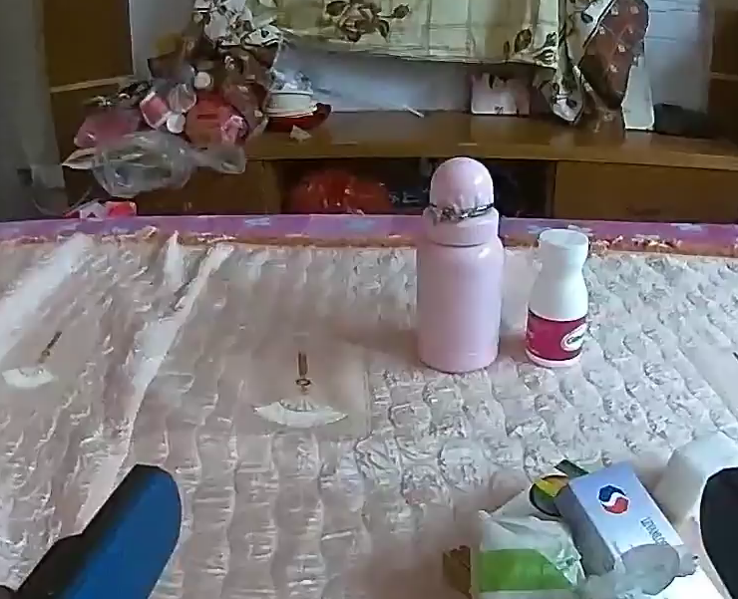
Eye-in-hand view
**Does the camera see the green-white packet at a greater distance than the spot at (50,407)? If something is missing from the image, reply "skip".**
nope

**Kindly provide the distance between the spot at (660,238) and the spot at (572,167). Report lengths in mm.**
741 mm

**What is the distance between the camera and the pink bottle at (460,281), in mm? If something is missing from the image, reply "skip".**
456 mm

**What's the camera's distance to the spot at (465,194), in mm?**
433 mm

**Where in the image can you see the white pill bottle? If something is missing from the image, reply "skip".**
(559,301)

